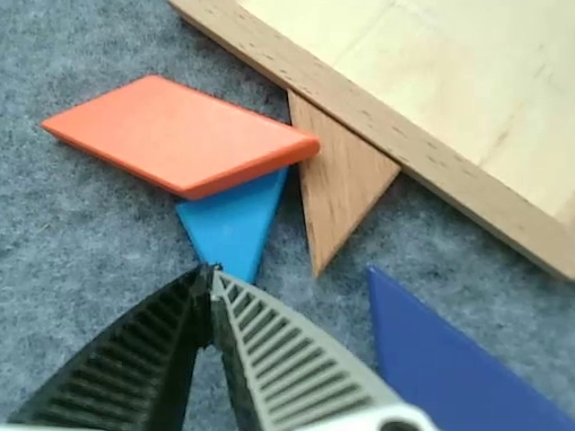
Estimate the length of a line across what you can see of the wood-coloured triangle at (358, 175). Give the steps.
Physical span ≈ 2.3 cm
Opposite edges: (300, 184), (399, 170)
Span in the image = √((399 - 300)² + (184 - 170)²) = 100 px
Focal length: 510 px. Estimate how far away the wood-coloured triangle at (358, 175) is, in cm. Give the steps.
Depth = focal length × physical span / span in the image = 510 × 2.3 / 100 = 11.7 cm
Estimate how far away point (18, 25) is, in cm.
14.6
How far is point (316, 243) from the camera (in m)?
0.120
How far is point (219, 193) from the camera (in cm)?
12.6
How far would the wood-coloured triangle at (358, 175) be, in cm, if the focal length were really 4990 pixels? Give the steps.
Depth = focal length × physical span / span in the image = 4990 × 2.3 / 100 = 114.8 cm
